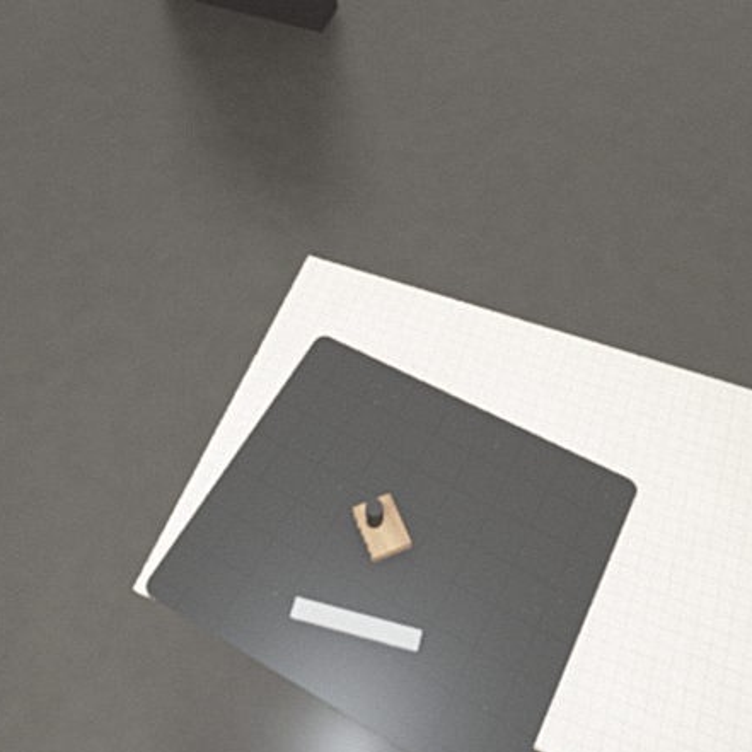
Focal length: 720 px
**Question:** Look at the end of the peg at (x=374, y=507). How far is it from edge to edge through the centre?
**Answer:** 23 mm

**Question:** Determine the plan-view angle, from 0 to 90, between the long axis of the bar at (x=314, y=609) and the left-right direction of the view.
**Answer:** 15°

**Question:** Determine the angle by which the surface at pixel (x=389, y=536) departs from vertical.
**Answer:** 90°

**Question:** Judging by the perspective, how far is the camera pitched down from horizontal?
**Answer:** 60°

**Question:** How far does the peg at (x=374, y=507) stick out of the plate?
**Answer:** 50 mm

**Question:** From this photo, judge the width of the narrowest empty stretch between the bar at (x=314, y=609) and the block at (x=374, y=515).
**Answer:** 68 mm

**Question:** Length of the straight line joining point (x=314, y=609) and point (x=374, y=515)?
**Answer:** 135 mm

